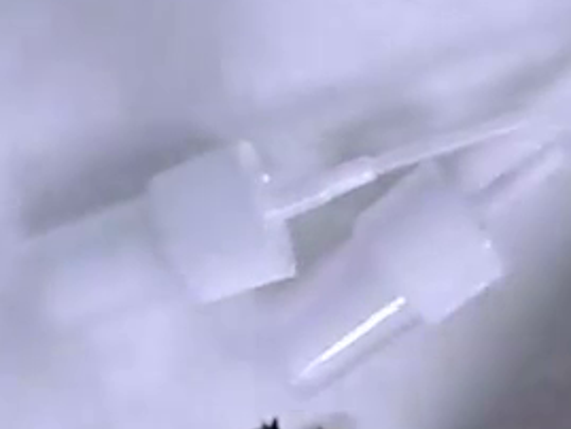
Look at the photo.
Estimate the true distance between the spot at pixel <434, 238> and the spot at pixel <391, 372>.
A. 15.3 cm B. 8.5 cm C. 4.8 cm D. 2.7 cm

D.

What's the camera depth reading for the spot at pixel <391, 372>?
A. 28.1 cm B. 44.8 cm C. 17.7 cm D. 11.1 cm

C.

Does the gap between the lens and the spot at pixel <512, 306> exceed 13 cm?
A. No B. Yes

B.

